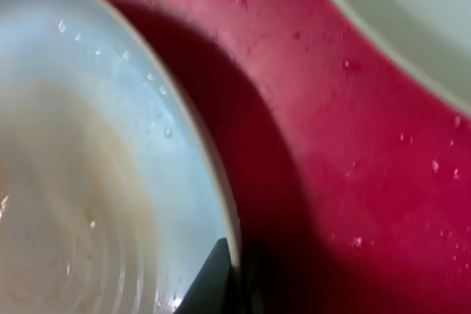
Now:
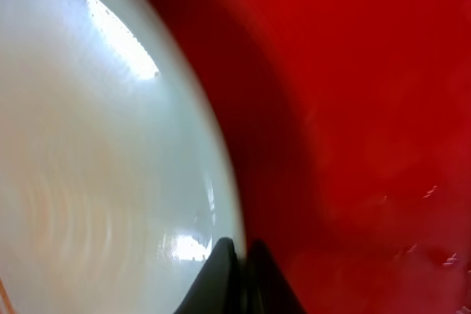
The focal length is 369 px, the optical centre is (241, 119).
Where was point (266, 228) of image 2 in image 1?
moved
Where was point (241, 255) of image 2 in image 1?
on the gripper
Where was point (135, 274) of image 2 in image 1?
out of view
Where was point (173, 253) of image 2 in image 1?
out of view
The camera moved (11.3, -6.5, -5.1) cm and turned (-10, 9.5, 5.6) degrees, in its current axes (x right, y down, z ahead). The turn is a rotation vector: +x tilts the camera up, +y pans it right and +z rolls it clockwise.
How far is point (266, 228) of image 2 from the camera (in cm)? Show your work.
Same point in image 1: it moved, so can't triangulate
Depth ≈ 10.0 cm
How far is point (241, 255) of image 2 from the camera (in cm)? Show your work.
Same point in image 1: it moves with the camera, so can't triangulate
Depth ≈ 9.3 cm
